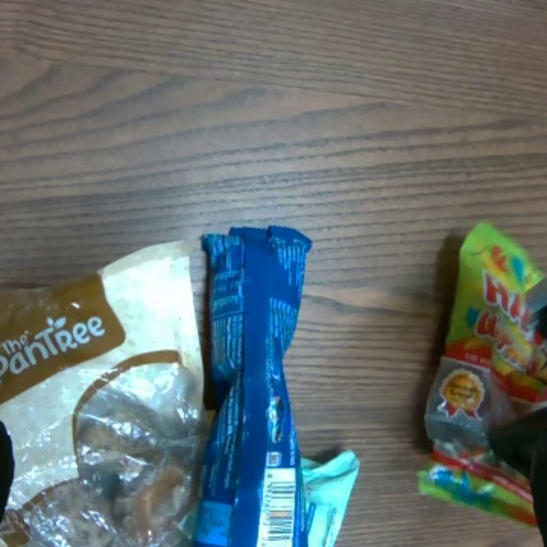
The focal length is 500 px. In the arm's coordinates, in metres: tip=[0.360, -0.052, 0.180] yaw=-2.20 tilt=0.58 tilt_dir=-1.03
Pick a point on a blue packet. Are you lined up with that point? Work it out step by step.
Blue packet: pixel (251, 503)
Going straight down, the gripper lands at: (184, 365)
Gap right in the image ≈ 0.026 m
Gap up in the image ≈ -0.056 m
Image right, in the arm's axes = (cos(yaw), sin(yaw)) = (cos(-2.20), sin(-2.20)) = (-0.589, -0.808)
Image up, in the arm's axes = (-sin(yaw), cos(yaw)) = (0.808, -0.589)
Move = gap right × image right + gap up × image up = 0.026 × (-0.589, -0.808) + (-0.056) × (0.808, -0.589) = (-0.061, 0.012) m
Target = tip + move = (0.360, -0.052) + (-0.061, 0.012) = (0.299, -0.040) m
Length of the move = √((-0.061)² + 0.012²) = 0.062 m
Lined up (within 0.02 m)? 0.062 ≥ 0.02, so no
